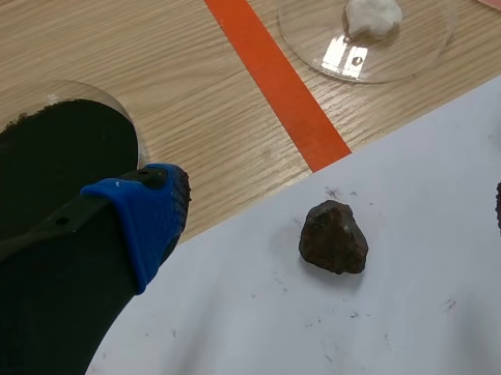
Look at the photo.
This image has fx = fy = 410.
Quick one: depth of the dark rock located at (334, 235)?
The dark rock located at (334, 235) appears at a camera distance of 148 mm.
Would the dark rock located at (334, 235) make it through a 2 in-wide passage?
yes
